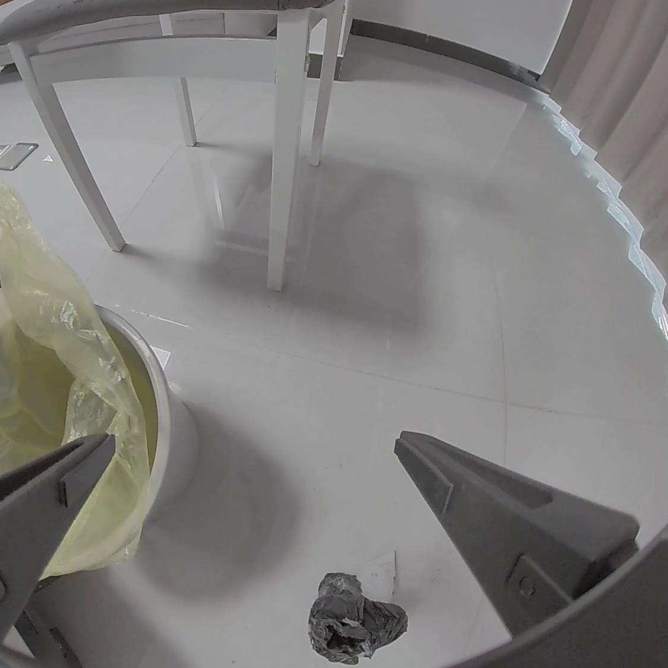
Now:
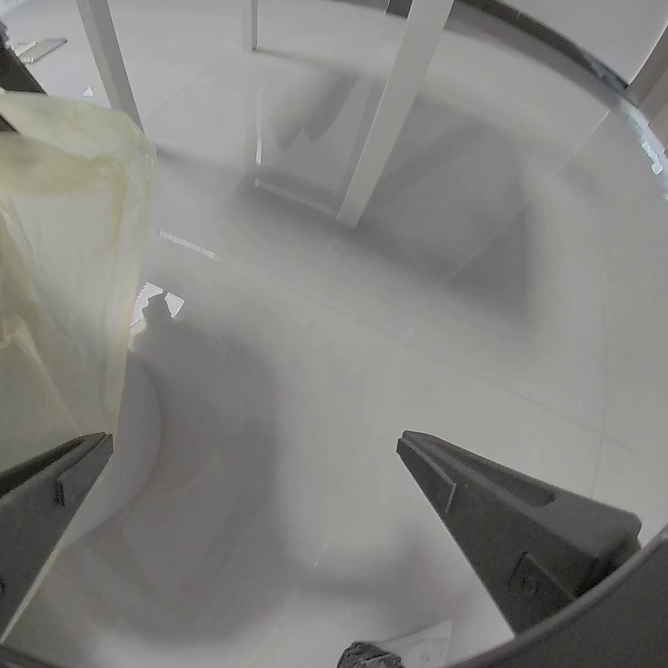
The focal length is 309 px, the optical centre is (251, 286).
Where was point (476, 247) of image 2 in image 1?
[375, 283]
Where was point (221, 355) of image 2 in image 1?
[204, 391]
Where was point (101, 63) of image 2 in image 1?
[86, 199]
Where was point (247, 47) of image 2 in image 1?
[189, 143]
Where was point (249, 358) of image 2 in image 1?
[222, 390]
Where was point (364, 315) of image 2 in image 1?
[293, 349]
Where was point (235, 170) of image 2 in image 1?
[194, 260]
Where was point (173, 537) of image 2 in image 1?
[192, 514]
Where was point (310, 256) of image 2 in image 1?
[253, 315]
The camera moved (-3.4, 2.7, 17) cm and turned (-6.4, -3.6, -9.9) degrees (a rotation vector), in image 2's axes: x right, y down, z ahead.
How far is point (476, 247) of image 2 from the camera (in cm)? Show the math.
Same point in image 1: (375, 283)
Lens distortion: too large to triangulate
Depth ≈ 34.9 cm
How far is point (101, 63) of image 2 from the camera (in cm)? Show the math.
Same point in image 1: (86, 199)
Lens distortion: too large to triangulate
Depth ≈ 30.8 cm
